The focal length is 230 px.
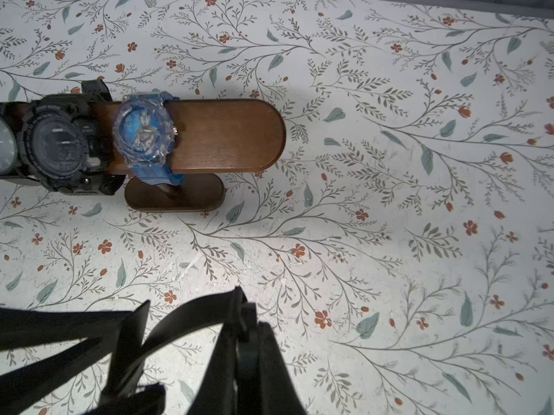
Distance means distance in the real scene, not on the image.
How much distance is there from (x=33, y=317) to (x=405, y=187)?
1.182 feet

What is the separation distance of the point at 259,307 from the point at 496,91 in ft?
1.42

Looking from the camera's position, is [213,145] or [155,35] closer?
[213,145]

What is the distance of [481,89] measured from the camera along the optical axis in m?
0.37

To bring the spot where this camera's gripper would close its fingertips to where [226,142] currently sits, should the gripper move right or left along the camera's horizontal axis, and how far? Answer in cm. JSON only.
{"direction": "left", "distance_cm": 2.5}

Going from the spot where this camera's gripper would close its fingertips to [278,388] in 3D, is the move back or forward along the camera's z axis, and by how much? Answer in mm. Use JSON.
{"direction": "back", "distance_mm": 32}

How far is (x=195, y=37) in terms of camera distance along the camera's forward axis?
35.1 centimetres

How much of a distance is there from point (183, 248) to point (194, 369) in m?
0.13

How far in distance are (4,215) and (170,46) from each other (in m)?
0.33

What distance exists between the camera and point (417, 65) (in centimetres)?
36.9

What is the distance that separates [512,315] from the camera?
299 millimetres

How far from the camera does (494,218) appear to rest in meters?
0.32

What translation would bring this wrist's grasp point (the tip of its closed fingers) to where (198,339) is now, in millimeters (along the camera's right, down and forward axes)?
(-80, 93, 166)

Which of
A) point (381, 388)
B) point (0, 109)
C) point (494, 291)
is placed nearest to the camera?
point (0, 109)

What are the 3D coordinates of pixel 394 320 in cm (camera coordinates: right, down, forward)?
(13.1, 12.1, 28.6)

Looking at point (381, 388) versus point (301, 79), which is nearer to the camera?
point (381, 388)

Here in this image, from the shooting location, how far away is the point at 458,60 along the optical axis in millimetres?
376

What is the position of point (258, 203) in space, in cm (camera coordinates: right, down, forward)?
(-2.7, -0.6, 30.3)

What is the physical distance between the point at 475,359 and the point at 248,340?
0.33 meters

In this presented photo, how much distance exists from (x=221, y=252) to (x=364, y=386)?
20.8 centimetres

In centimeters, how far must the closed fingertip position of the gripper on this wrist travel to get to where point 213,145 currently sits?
11.5

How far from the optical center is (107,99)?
155mm

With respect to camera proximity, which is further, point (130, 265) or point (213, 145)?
point (130, 265)

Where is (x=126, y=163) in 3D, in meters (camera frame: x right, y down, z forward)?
(-0.102, -0.028, 0.145)

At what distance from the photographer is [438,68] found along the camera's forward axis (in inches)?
14.56

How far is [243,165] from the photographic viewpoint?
162 millimetres

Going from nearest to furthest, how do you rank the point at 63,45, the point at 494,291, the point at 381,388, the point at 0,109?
the point at 0,109 < the point at 381,388 < the point at 494,291 < the point at 63,45
